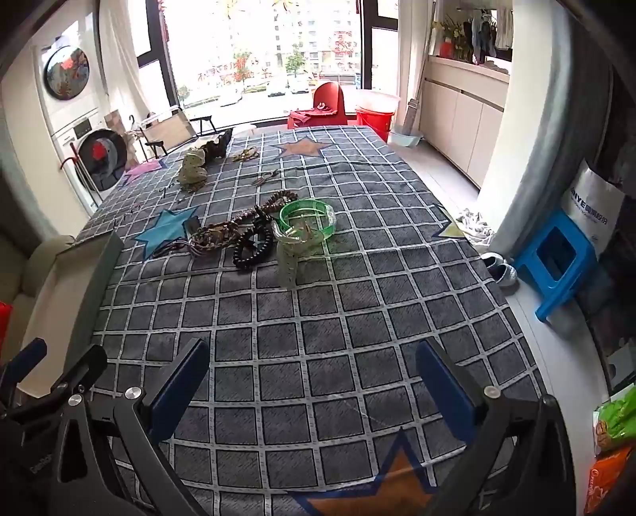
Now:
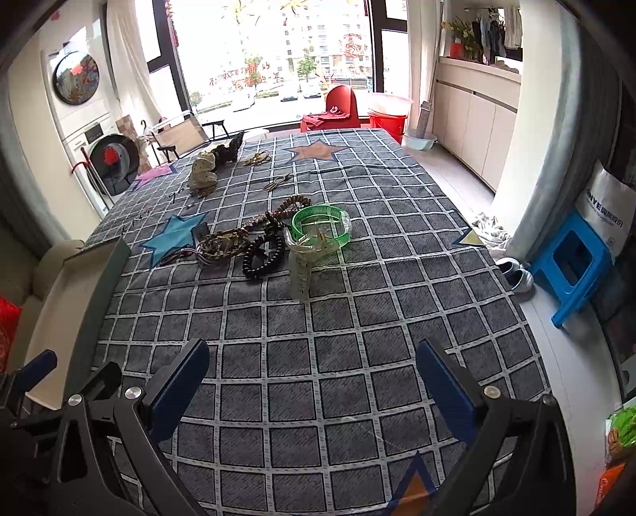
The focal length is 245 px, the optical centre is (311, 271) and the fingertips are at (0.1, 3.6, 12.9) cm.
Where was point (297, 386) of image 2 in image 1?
[286, 367]
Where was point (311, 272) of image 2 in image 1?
[297, 262]
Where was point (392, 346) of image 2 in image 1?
[374, 329]
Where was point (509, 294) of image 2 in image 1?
[486, 283]
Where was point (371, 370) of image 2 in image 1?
[355, 352]
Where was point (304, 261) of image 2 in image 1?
[291, 252]
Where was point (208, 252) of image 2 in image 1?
[200, 244]
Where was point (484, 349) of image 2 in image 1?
[461, 334]
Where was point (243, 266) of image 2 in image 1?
[233, 257]
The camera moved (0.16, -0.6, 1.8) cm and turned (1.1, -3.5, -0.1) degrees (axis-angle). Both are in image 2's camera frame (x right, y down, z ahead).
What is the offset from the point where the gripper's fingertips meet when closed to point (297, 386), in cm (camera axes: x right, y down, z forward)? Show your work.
Match in image 1: (286, 367)
Lens distortion: too large to triangulate
Depth ≈ 18.5 cm
Right of the camera ≈ -1.1 cm
Down from the camera ≈ 9.5 cm
Offset = (right, down, depth) − fingertips = (-1.1, 9.5, 18.5) − (0.1, 3.6, 12.9) = (-1.2, 5.9, 5.6) cm
Would the fingertips close on that exact spot? no
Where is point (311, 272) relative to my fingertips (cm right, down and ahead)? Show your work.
Match in image 1: (297, 262)
Lens distortion: small
Corrected for the turn = (297, 262) rotated by (-1.1, 3.5, 0.1) degrees = (312, 267)
Parallax in y = 267 − 272 = -5 px, too small to triangulate
Depth ≈ 25.6 cm
Right of the camera = (x − centre x) × depth ÷ focal length = (311 − 311) × 25.6 ÷ 245 = 0.0 cm
Down from the camera = (y − centre y) × depth ÷ focal length = (272 − 271) × 25.6 ÷ 245 = 0.1 cm
Offset = (right, down, depth) − fingertips = (0.0, 0.1, 25.6) − (0.1, 3.6, 12.9) = (-0.1, -3.5, 12.7) cm
Would the fingertips close on that exact spot? no
